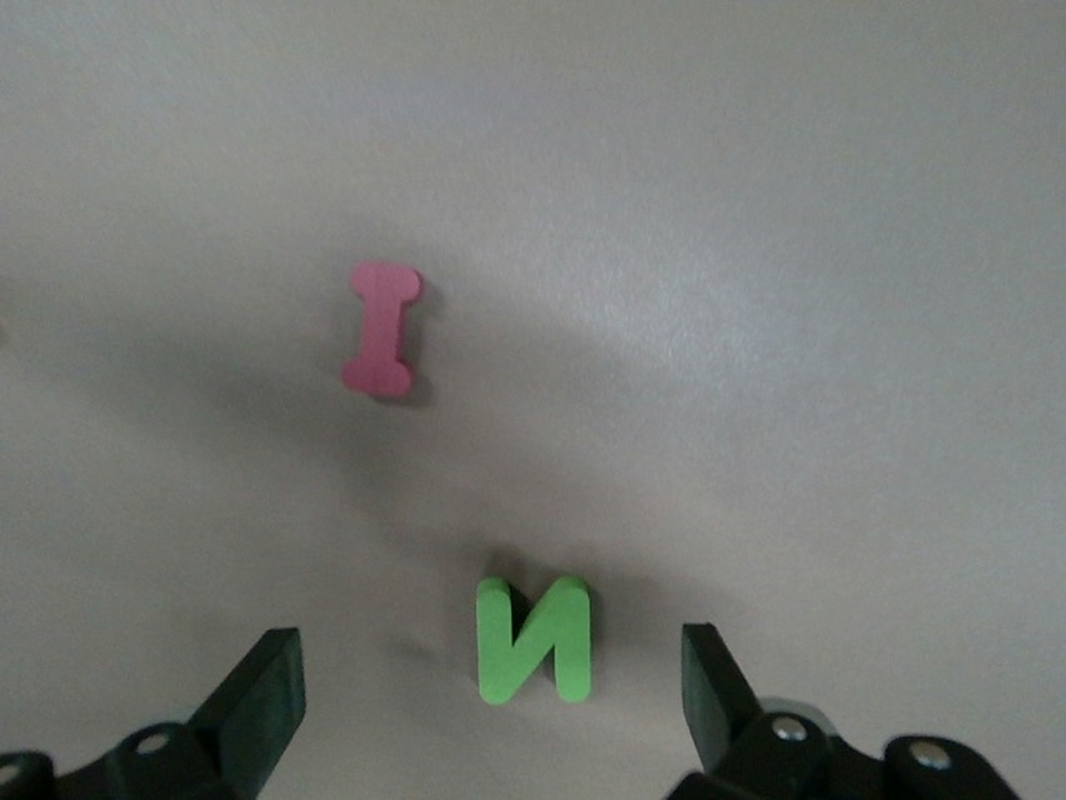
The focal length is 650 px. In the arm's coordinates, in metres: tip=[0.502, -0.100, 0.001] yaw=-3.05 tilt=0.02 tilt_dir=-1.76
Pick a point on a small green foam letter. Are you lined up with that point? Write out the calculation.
Small green foam letter: pixel (557, 625)
Going straight down, the gripper lands at: (494, 633)
Gap right in the image ≈ 0.016 m
Gap up in the image ≈ 0.002 m
Image right, in the arm's axes = (cos(yaw), sin(yaw)) = (cos(-3.05), sin(-3.05)) = (-0.996, -0.091)
Image up, in the arm's axes = (-sin(yaw), cos(yaw)) = (0.091, -0.996)
Move = gap right × image right + gap up × image up = 0.016 × (-0.996, -0.091) + 0.002 × (0.091, -0.996) = (-0.016, -0.003) m
New position = tip + move = (0.502, -0.100) + (-0.016, -0.003) = (0.486, -0.103) m
Length of the move = √((-0.016)² + (-0.003)²) = 0.016 m
Lined up (within 0.02 m)? 0.016 < 0.02, so yes
